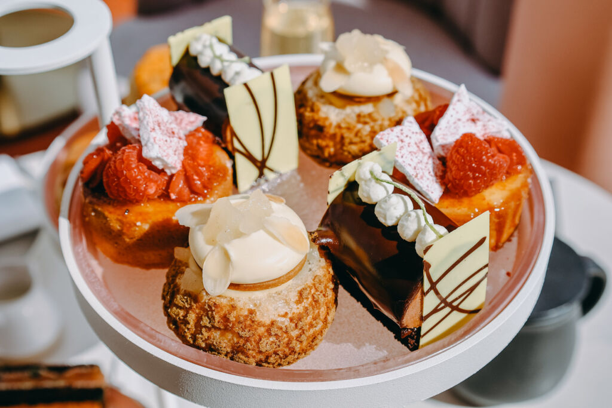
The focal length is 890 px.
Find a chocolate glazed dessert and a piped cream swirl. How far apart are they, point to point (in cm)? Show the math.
Chocolate glazed dessert: pixel (378, 259), depth ≈ 28.2 cm
Piped cream swirl: pixel (244, 239), depth ≈ 27.1 cm
Difference in the image plane ≈ 4.3 cm
Depth difference = 28.2 − 27.1 = 1.1 cm
Distance = √(difference in the image plane² + depth difference²) = √(4.3² + 1.1²) = 4.4 cm
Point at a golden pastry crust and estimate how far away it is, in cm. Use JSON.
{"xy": [254, 315], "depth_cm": 27.1}
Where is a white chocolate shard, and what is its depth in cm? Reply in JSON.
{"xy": [455, 279], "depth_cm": 27.1}
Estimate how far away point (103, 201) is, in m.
0.310
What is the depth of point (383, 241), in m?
0.284
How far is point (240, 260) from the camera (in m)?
0.266
